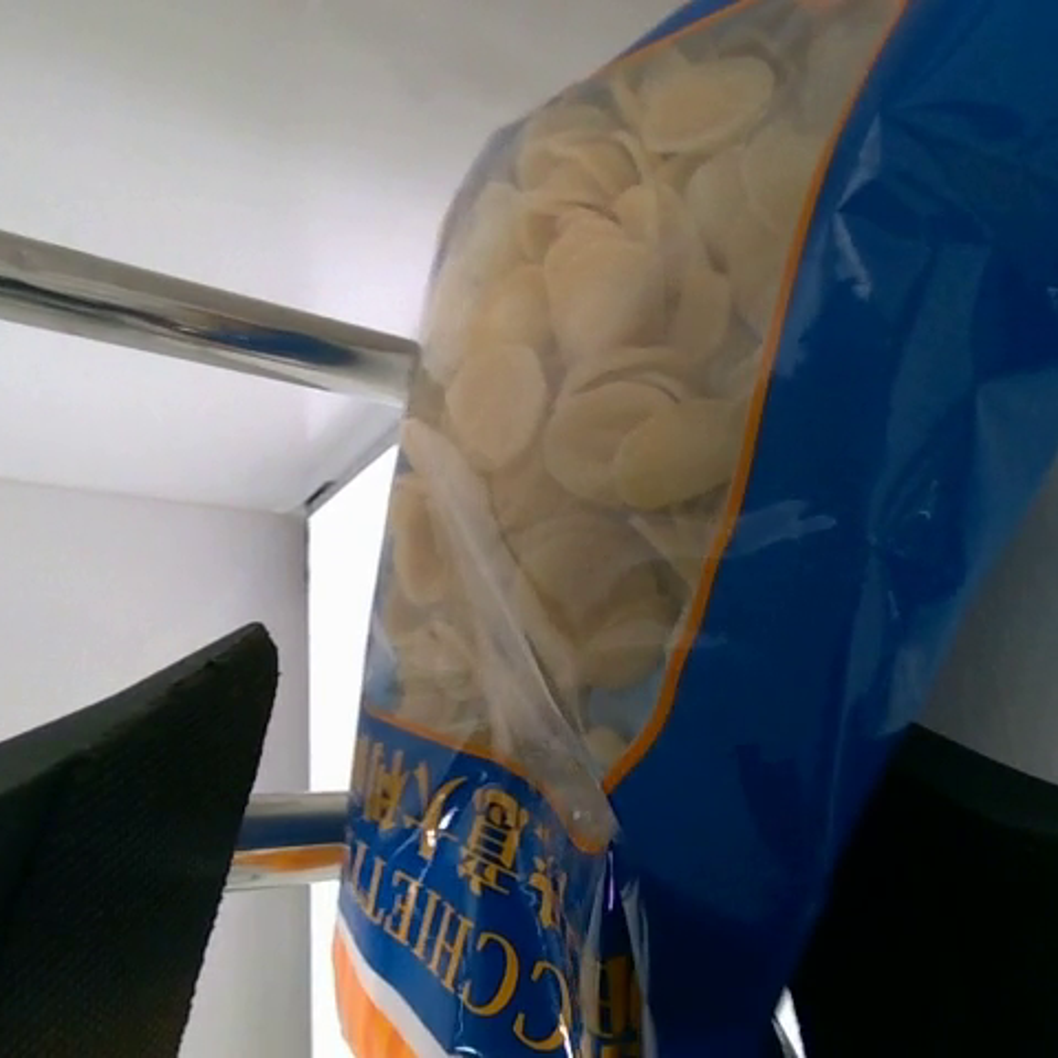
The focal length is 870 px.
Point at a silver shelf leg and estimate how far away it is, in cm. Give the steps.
Location: (113, 300)
Opposite edges: (102, 341), (123, 262)
Span in the image = sqrt((123 - 102)^2 + (341 - 262)^2) = 82 px
Real span: about 2.5 cm
Distance from the camera = focal length * real span / span in the image = 870 * 2.5 / 82 = 26.5 cm
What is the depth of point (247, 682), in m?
0.133
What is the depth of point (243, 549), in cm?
63.6
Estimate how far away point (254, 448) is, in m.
0.549
